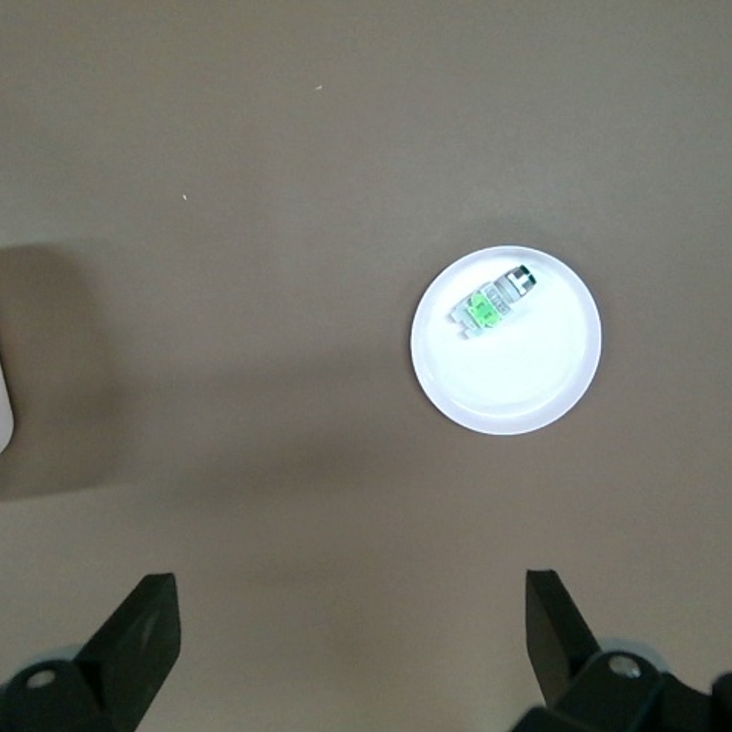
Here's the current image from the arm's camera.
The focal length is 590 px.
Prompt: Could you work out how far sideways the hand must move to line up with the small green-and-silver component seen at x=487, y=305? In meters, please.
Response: Around 0.105 meters to the right.

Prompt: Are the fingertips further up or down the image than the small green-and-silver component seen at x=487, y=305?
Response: In the image, the fingertips appear further down.

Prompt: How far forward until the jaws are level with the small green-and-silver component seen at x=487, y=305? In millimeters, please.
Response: Still 401 millimeters.

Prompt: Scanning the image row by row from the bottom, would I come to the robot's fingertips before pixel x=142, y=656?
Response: No.

